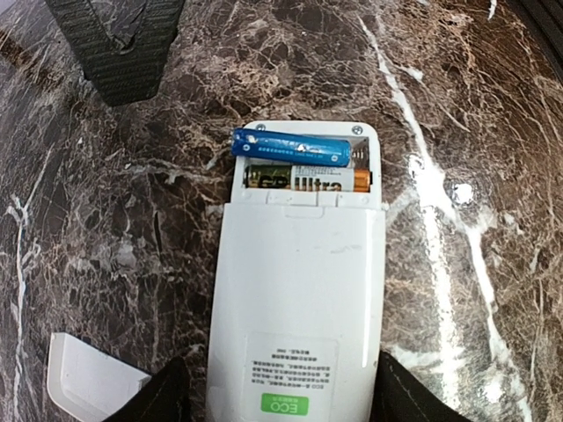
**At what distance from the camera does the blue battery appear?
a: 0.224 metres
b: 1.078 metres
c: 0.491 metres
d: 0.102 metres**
d

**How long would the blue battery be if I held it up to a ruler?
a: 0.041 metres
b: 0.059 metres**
a

